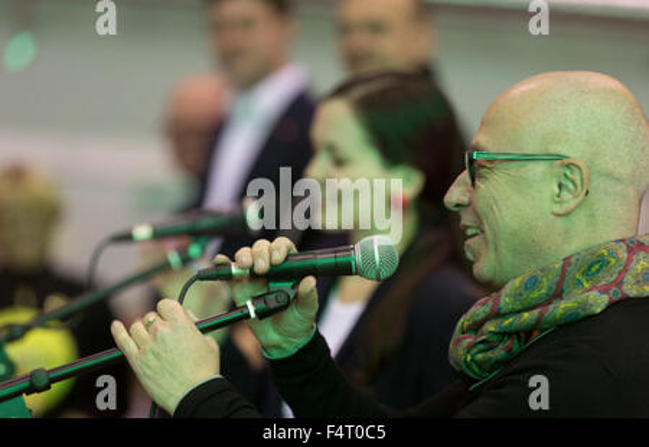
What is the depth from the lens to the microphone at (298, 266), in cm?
345.5
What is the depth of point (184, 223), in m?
3.923
